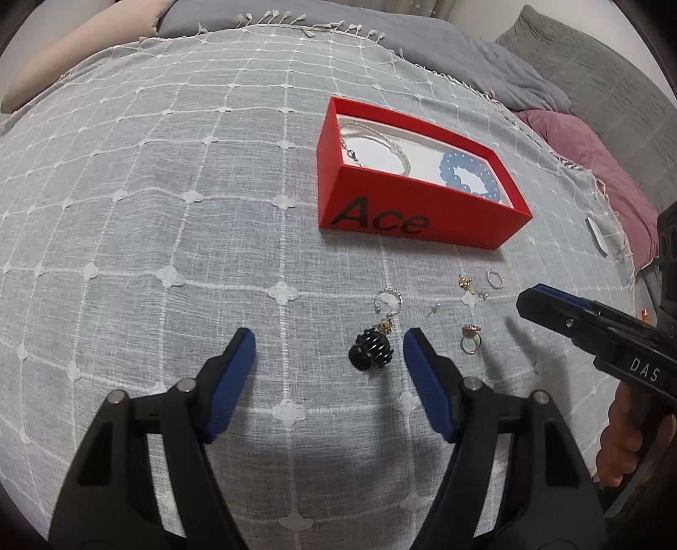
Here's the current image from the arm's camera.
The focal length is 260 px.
distance from camera to the spot at pixel (419,85)?
A. 0.416 meters
B. 0.712 meters
C. 1.217 meters
D. 0.243 meters
-> A. 0.416 meters
Tell me the distance from the viewpoint to the bed cover near (169,211).
A. 0.160 meters
B. 0.252 meters
-> A. 0.160 meters
Say whether the spot at pixel (388,293) is located less than 0.24 meters from the camera that shot this.
A. No
B. Yes
-> B. Yes
Is the spot at pixel (434,171) more in the foreground than the spot at pixel (396,460)?
A. Yes
B. No
-> B. No
